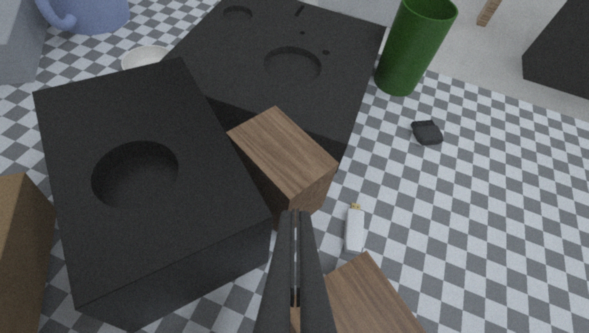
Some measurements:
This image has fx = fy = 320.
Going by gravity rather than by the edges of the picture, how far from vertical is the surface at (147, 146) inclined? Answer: 0°.
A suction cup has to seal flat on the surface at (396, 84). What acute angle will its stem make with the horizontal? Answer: 2°.
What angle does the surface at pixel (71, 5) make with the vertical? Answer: 3°.
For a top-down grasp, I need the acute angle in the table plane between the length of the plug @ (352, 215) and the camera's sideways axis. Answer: 81°.
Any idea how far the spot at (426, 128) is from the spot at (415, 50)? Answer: 0.07 meters.
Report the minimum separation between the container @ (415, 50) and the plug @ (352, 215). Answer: 0.15 meters.
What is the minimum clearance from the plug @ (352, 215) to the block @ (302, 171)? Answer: 0.02 meters.
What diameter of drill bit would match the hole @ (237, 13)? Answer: 0.03 meters.
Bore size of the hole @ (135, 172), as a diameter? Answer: 0.04 meters.
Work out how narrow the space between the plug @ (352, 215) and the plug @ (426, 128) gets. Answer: 0.10 meters.
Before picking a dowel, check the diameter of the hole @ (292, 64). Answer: 0.05 meters.
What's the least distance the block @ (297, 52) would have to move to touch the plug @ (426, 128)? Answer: 0.05 meters.
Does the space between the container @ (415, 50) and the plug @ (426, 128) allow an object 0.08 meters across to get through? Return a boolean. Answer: False
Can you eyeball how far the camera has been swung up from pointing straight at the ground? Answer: 35°.
